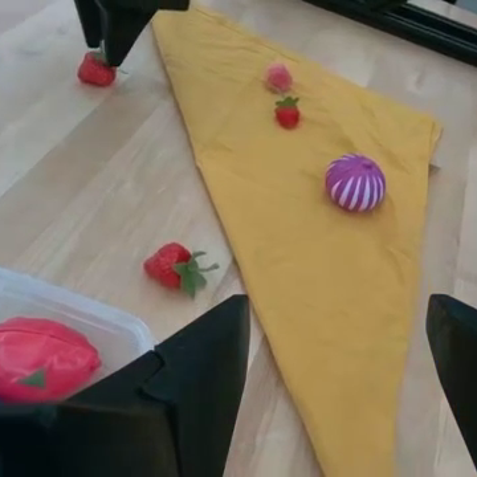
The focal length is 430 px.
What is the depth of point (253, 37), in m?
0.54
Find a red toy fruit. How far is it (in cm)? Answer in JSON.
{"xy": [28, 359], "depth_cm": 22.9}
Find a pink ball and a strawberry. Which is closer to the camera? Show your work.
Pink ball: at (355, 180), depth ~ 37.6 cm
Strawberry: at (172, 266), depth ~ 30.5 cm
Comparison: 30.5 < 37.6
Closer to the camera: strawberry
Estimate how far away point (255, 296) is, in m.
0.32
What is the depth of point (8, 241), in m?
0.32
